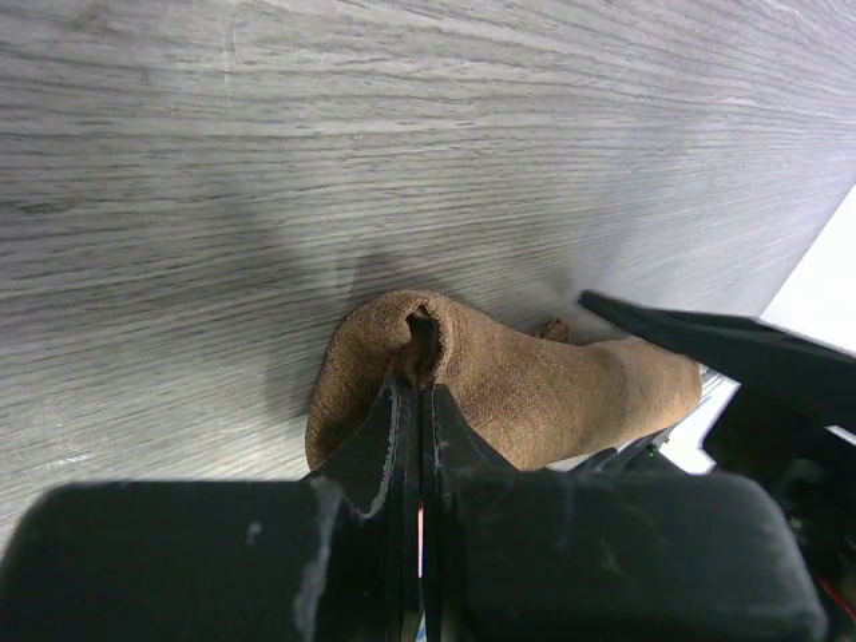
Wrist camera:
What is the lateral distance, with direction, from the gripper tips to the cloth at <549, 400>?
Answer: Right 45 millimetres.
